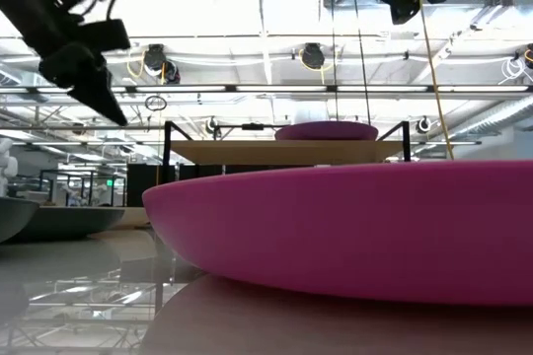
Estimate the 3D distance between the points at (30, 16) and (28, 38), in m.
0.026
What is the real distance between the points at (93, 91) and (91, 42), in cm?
6.1
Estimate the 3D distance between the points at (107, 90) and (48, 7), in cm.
11.3
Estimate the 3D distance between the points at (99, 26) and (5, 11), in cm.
10.3
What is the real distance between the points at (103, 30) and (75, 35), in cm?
3.3
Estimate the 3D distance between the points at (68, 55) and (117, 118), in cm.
11.3
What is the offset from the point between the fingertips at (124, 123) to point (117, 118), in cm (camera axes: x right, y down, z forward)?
-0.4, -0.5, -1.1
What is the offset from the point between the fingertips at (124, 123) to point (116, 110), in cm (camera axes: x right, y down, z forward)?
-0.4, -1.5, -1.5
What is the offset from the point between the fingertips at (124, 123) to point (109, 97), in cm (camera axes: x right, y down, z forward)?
-0.9, -3.2, -2.6
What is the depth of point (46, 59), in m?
0.347
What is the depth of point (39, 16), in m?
0.392
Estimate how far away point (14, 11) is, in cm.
38.6
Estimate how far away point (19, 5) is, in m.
0.384
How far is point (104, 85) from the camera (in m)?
0.431
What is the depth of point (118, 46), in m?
0.454
